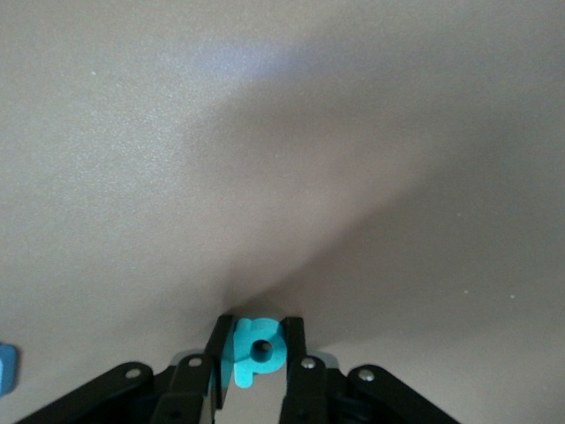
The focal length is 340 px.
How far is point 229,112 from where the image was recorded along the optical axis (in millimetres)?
133

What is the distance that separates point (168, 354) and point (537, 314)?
0.563 feet

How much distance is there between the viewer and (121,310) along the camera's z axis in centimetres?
15.7

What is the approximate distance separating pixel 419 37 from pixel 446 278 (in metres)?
0.099

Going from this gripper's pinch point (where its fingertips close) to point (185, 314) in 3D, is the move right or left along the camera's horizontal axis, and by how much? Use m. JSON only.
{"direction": "left", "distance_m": 0.035}

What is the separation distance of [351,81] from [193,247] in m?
0.094

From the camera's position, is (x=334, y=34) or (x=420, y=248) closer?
(x=334, y=34)

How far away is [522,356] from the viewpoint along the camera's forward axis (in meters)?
0.159

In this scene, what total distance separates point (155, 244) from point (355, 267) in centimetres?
8.7

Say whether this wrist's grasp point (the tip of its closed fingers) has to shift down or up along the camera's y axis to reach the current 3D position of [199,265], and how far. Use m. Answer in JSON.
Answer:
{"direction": "up", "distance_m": 0.037}

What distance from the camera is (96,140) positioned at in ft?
0.450

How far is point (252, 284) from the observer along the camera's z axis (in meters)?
0.152

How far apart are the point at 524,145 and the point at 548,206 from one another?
28 millimetres

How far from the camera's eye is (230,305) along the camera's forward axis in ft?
0.509

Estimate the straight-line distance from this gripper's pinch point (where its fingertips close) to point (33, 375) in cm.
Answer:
11.6

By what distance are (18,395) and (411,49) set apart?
0.789 feet

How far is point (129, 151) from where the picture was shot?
0.138 metres

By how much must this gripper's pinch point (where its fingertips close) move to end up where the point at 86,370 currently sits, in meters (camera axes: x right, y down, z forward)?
(-0.086, 0.017, 0.002)

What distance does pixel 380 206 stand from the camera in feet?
0.463

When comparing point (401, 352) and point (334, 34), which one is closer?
point (334, 34)

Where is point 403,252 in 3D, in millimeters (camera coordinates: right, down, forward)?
(51, 17, 146)

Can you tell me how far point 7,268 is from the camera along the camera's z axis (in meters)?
0.153

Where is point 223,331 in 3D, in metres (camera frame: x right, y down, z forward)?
(-0.026, 0.050, 0.143)

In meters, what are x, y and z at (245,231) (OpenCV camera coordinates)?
(-0.016, 0.008, 0.146)

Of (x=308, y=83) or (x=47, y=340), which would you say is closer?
(x=308, y=83)
